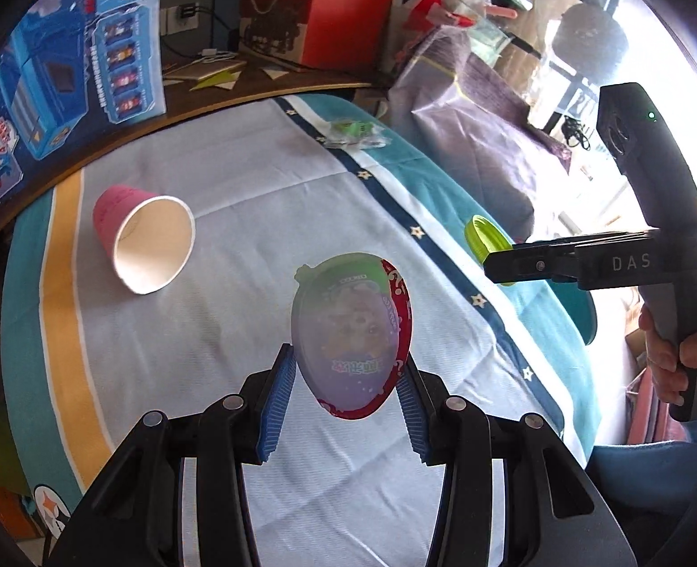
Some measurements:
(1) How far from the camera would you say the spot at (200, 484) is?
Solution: 4.2 cm.
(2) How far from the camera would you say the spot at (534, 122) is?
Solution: 60.3 cm.
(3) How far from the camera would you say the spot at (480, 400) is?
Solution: 18.9 cm.
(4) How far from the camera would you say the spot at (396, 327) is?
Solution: 10.9 cm.
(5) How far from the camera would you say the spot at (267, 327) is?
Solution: 18.7 cm.
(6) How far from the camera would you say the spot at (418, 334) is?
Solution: 20.9 cm.
